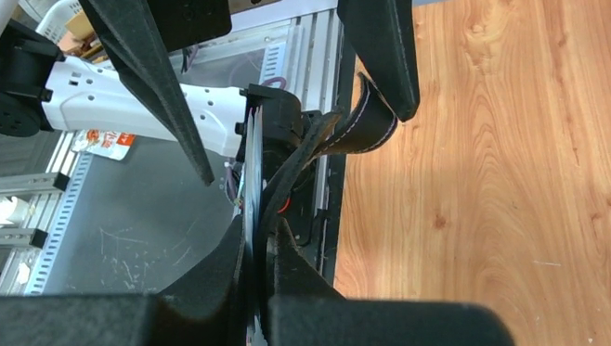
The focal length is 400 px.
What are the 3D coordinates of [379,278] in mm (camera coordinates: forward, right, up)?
(446, 81, -117)

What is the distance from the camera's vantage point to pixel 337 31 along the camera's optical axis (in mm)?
647

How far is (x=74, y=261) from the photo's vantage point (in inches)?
24.34

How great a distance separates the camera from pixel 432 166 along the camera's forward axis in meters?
0.49

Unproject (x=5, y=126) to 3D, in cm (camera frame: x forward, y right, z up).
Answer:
(36.3, -28.9, 4.5)

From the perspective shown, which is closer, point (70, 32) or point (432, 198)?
point (432, 198)

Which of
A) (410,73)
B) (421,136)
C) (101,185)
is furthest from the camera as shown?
(101,185)

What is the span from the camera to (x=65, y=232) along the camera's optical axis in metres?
0.66

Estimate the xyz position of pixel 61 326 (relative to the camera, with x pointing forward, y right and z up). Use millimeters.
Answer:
(31, -20, -12)

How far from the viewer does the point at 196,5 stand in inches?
7.01

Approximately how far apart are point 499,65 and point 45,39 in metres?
0.52

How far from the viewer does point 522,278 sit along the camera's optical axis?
399 mm

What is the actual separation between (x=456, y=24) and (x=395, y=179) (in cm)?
24.9

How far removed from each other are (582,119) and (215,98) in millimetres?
395

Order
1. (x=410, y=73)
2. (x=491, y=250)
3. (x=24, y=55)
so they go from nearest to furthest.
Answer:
(x=410, y=73) → (x=24, y=55) → (x=491, y=250)

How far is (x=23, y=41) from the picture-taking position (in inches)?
14.31

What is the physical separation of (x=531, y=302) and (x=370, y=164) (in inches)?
8.88

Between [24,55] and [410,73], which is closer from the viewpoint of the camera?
[410,73]

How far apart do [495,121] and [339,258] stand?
24.4 centimetres

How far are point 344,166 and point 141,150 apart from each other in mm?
371

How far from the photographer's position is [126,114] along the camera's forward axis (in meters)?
0.38

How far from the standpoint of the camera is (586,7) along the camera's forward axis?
1.672ft

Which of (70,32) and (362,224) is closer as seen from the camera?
(362,224)
